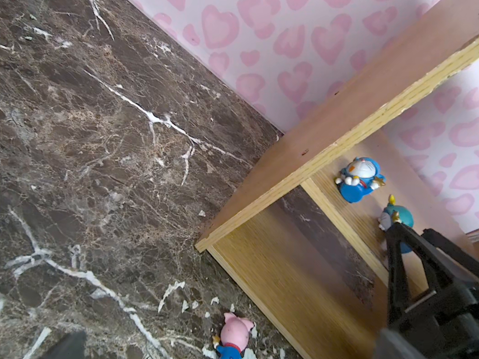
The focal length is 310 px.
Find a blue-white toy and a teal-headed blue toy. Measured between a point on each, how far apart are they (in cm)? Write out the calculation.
Blue-white toy: pixel (361, 177), depth ≈ 27.7 cm
Teal-headed blue toy: pixel (394, 213), depth ≈ 27.8 cm
Gap across the image ≈ 4.3 cm
Depth gap = 27.8 − 27.7 = 0.1 cm
Distance = √(gap across the image² + depth gap²) = √(4.3² + 0.1²) = 4.3 cm
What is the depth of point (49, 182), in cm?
29.8
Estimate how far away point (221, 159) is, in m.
0.474
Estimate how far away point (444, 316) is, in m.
0.196
